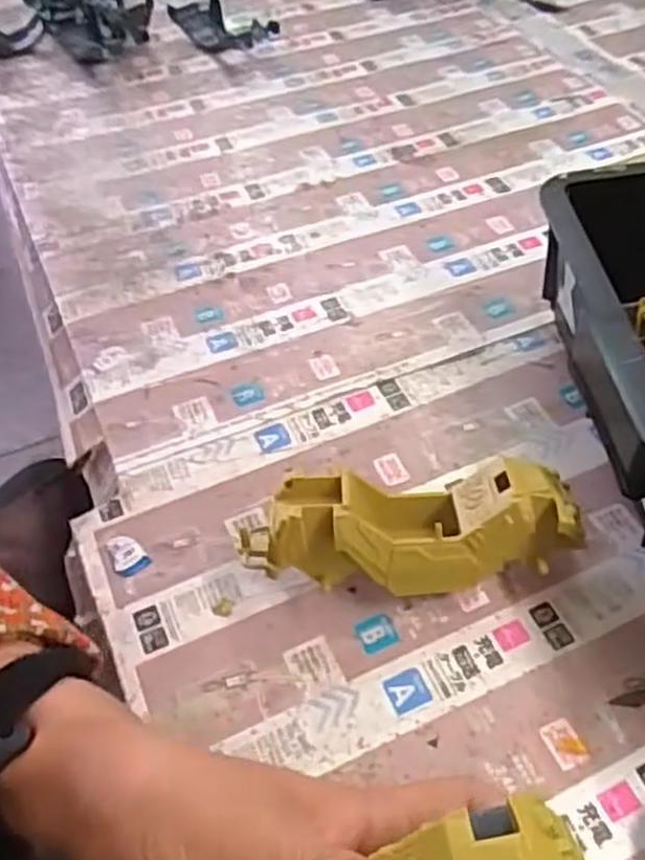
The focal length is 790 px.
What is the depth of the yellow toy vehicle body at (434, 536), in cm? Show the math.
Opposite edges: (240, 547), (581, 518)
True size ≈ 18.0 cm
Size in pixels = √((581 - 240)² + (547 - 518)²) = 342 px
Distance from the camera = focal length · true size / size in pixels = 790 · 18.0 / 342 = 41.6 cm
